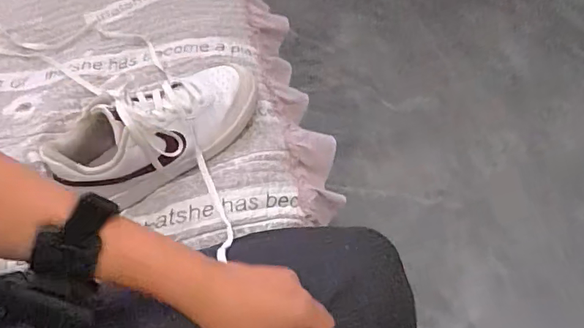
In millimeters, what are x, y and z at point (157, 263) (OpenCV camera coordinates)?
(-84, 62, 288)

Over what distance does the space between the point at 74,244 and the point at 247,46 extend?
449 mm

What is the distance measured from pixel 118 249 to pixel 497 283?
2.869 ft

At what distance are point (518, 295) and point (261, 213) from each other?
694 mm

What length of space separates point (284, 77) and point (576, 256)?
730mm

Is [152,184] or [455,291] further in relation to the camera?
[455,291]

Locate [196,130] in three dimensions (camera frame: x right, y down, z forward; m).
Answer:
(-0.108, -0.038, 0.520)

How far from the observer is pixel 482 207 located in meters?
1.034

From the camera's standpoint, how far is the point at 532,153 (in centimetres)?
109.4

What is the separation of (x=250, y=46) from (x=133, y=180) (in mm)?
282

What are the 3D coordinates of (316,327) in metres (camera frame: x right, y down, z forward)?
(0.018, 0.120, 0.336)

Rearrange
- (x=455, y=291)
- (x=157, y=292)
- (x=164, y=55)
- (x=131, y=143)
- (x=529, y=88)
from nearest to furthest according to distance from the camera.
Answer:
(x=157, y=292), (x=131, y=143), (x=164, y=55), (x=455, y=291), (x=529, y=88)

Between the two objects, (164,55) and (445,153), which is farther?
(445,153)

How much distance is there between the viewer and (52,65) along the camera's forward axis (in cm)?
62.3

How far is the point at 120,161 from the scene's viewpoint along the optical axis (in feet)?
1.506

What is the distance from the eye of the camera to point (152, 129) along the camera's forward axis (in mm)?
462

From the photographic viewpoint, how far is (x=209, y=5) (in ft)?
2.242

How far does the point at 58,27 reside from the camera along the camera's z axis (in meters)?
0.657

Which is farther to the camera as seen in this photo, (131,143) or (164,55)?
(164,55)

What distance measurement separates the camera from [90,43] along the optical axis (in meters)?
0.640

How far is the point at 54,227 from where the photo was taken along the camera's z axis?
0.269 metres

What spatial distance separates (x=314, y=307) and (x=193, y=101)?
284 mm

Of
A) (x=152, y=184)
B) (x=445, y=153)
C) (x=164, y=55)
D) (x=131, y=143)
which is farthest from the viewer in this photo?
(x=445, y=153)
